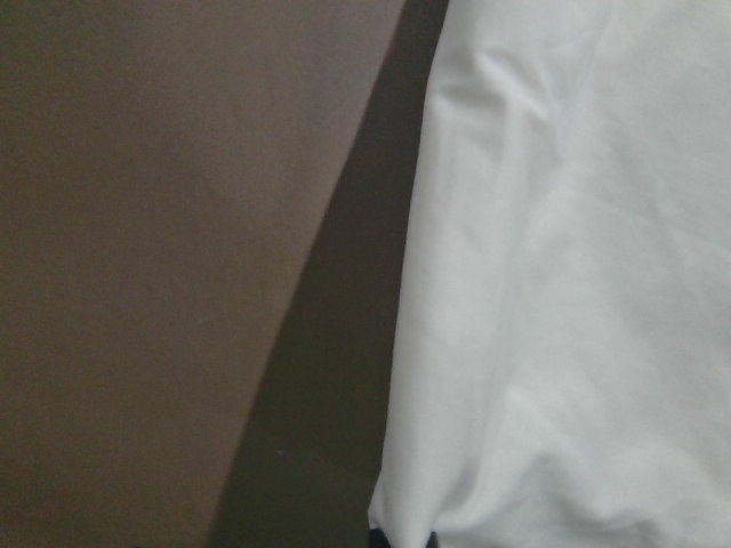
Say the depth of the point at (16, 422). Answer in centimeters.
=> 17.9 centimetres.
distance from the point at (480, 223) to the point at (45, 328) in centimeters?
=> 15.3 centimetres.
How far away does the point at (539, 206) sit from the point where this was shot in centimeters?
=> 21.4 centimetres.
